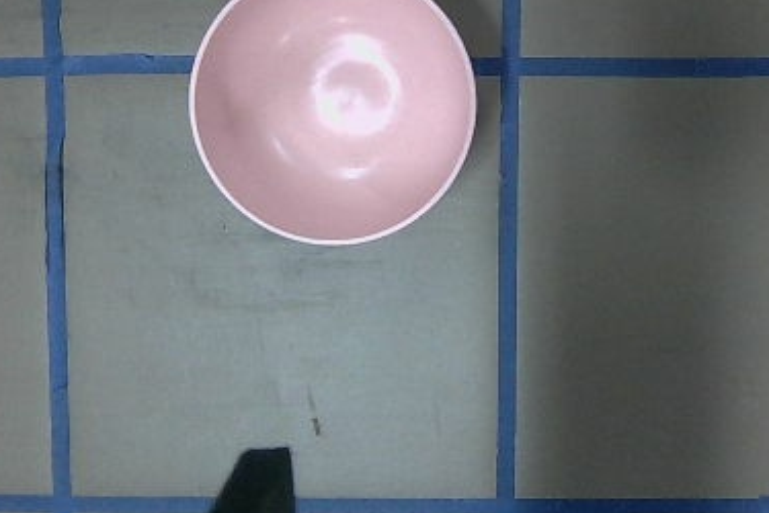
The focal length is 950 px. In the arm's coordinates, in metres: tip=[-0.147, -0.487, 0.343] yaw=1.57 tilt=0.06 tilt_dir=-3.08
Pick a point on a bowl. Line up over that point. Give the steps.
Bowl: pixel (335, 101)
Spot straight below the gripper: (528, 200)
Offset right in the image ≈ -0.100 m
Offset up in the image ≈ 0.054 m
Image right, in the arm's axes = (cos(yaw), sin(yaw)) = (cos(1.57), sin(1.57)) = (0.001, 1.000)
Image up, in the arm's axes = (-sin(yaw), cos(yaw)) = (-1.000, 0.001)
Move = offset right × image right + offset up × image up = -0.100 × (0.001, 1.000) + 0.054 × (-1.000, 0.001) = (-0.054, -0.100) m
Goal = tip + move = (-0.147, -0.487) + (-0.054, -0.100) = (-0.201, -0.587) m
Distance to move = √((-0.054)² + (-0.100)²) = 0.114 m
Lined up before the move (within 0.02 m)? 0.114 ≥ 0.02, so no
